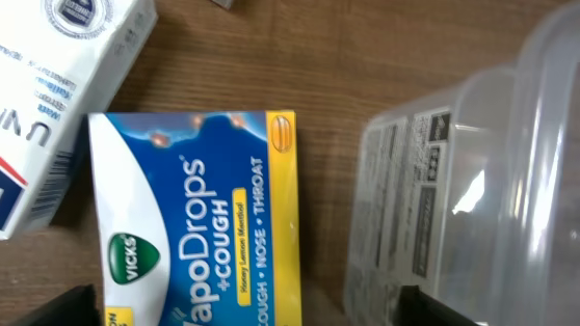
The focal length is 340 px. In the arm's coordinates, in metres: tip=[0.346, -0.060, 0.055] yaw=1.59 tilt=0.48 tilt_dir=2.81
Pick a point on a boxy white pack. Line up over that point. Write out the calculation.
Boxy white pack: at (24, 58)
Spot straight below the gripper: (227, 267)
Gap right in the picture ≈ -0.070 m
Gap up in the picture ≈ 0.074 m
Picture right, in the arm's axes = (cos(yaw), sin(yaw)) = (cos(1.59), sin(1.59)) = (-0.019, 1.000)
Picture up, in the arm's axes = (-sin(yaw), cos(yaw)) = (-1.000, -0.019)
Move = gap right × picture right + gap up × picture up = -0.070 × (-0.019, 1.000) + 0.074 × (-1.000, -0.019) = (-0.073, -0.071) m
New position = tip + move = (0.346, -0.060) + (-0.073, -0.071) = (0.273, -0.131) m
Distance to move = √((-0.073)² + (-0.071)²) = 0.102 m
Already lined up (within 0.02 m)? 0.102 ≥ 0.02, so no
